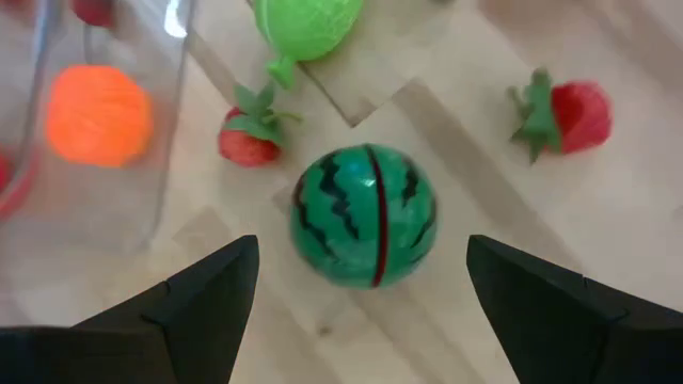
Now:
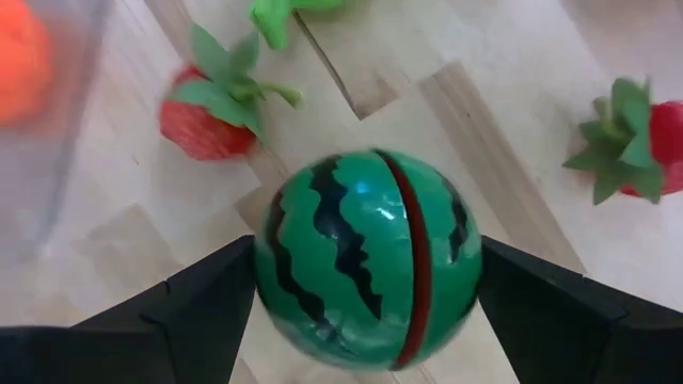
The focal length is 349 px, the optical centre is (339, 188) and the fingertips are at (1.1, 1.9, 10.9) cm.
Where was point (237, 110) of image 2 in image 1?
[265, 131]
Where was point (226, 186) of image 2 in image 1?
[265, 185]
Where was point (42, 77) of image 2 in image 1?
[150, 129]
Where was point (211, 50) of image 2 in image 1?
[247, 97]
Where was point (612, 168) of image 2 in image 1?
[538, 137]
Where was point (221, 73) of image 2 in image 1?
[253, 109]
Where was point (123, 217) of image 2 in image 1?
[200, 214]
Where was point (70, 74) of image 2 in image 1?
[163, 125]
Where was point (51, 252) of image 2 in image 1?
[158, 243]
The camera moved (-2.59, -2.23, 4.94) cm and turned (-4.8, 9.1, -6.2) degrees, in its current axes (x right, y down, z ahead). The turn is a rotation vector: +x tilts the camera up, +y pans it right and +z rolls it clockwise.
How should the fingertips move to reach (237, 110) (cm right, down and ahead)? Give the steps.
In image 1: (265, 131)
Lens distortion: small
Without the rotation = (265, 131) rotated by (4.8, -9.1, 6.2) degrees = (211, 86)
Parallax in x = 211 - 237 = -26 px
Pixels from centre = 211 - 339 = -128 px
Depth = (focal length · move right - pixels from centre · move ahead) / parallax = (349 · (-2.59) - (-128) · 4.94) / (-26) = (-903.91 - (-632.32)) / (-26) = -271.59 / (-26) = 10.4 cm
Right of the camera = (x - centre x) · depth / focal length = (237 - 339) · 10.4 / 349 = -3.0 cm
Down from the camera = (y - centre y) · depth / focal length = (110 - 188) · 10.4 / 349 = -2.3 cm
From the fingertips = (right, down, depth) - fingertips = (-3.0, -2.3, 10.4) - (1.1, 1.9, 10.9) = (-4.1, -4.2, -0.5) cm
Would closing now pinch that exact spot? no
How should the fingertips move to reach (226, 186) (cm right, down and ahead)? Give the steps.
In image 1: (265, 185)
Lens distortion: small
Without the rotation = (265, 185) rotated by (4.8, -9.1, 6.2) degrees = (206, 143)
Parallax in y = 143 - 186 = -43 px
Pixels from centre = 143 - 188 = -45 px
Depth = (focal length · move down - pixels from centre · move ahead) / parallax = (349 · (-2.23) - (-45) · 4.94) / (-43) = (-778.27 - (-222.3)) / (-43) = -555.97 / (-43) = 12.9 cm
Right of the camera = (x - centre x) · depth / focal length = (226 - 339) · 12.9 / 349 = -4.2 cm
Down from the camera = (y - centre y) · depth / focal length = (186 - 188) · 12.9 / 349 = -0.1 cm
From the fingertips = (right, down, depth) - fingertips = (-4.2, -0.1, 12.9) - (1.1, 1.9, 10.9) = (-5.3, -2.0, 2.0) cm
Would closing now pinch that exact spot? no
